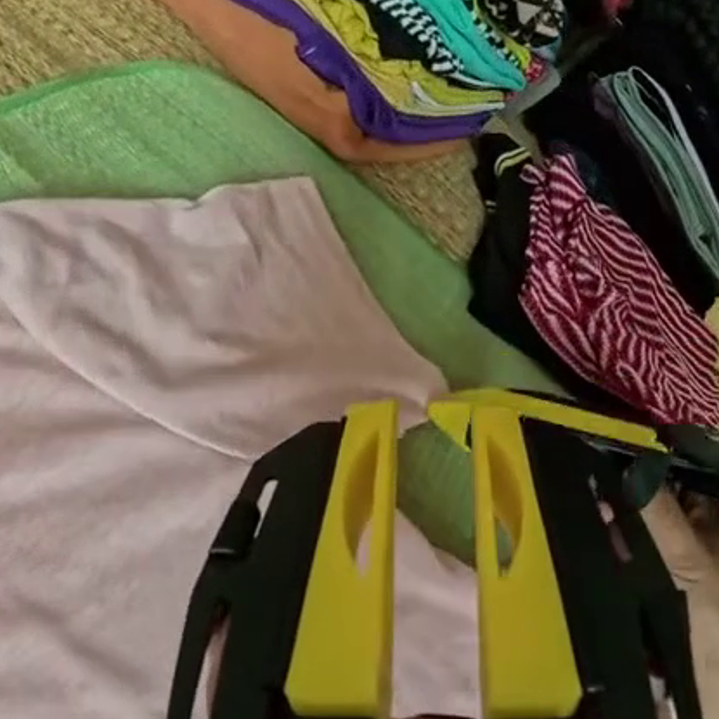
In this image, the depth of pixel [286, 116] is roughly 0.341 meters.
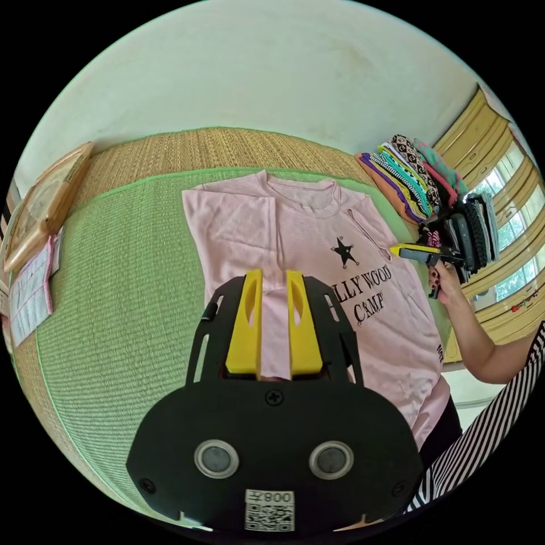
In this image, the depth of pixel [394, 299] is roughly 0.286 meters.
